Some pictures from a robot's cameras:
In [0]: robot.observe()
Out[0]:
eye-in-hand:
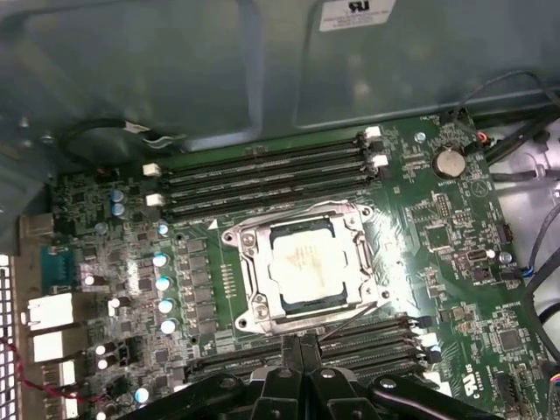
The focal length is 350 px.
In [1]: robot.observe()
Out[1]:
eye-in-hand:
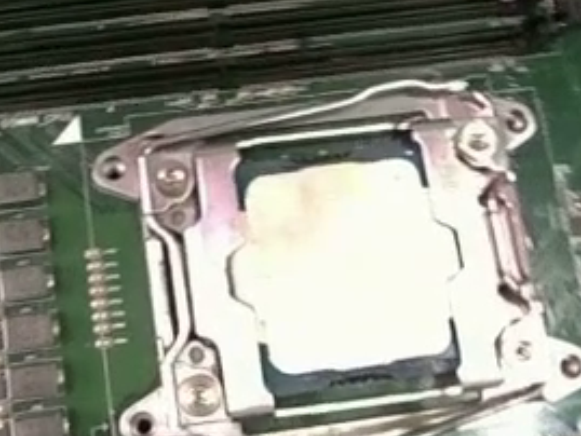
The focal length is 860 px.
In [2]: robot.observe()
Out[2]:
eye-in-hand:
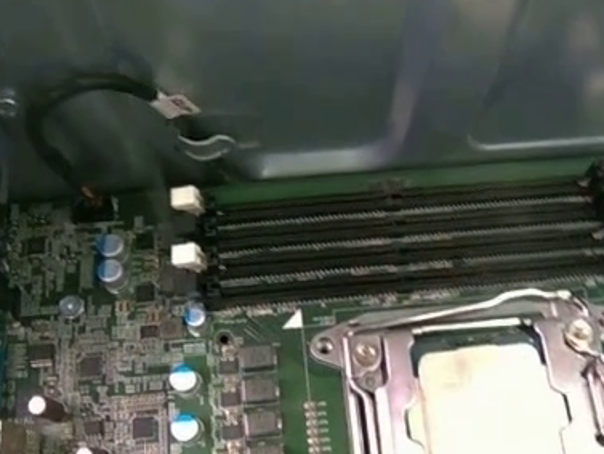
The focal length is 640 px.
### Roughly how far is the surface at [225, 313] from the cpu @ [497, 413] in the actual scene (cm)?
9.2

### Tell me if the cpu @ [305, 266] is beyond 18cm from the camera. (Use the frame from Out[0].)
Yes

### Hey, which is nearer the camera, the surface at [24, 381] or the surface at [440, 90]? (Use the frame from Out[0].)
surface at [24, 381]

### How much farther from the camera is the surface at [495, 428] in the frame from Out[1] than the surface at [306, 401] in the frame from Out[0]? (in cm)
8.4

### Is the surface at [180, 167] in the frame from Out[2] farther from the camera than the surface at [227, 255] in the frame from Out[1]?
Yes

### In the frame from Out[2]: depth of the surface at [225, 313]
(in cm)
21.0

